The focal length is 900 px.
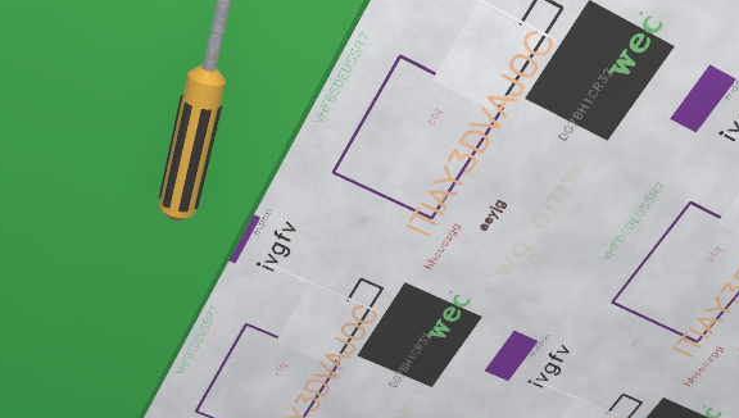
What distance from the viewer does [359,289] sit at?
105.2 centimetres

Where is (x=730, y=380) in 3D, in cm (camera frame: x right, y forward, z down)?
(44.3, 114.4, 21.1)

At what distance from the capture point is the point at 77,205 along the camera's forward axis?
0.272m

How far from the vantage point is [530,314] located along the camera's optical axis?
1.083m

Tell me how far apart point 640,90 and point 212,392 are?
0.611m

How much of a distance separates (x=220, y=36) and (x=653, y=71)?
78.9 cm

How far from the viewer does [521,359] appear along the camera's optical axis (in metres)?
1.112

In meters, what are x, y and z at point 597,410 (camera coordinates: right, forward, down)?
(0.285, 1.155, 0.253)

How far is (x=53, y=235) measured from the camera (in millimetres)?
276

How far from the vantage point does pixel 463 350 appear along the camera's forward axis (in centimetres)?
110.1

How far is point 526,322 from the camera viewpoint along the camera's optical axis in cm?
108.7

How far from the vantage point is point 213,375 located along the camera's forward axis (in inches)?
43.18
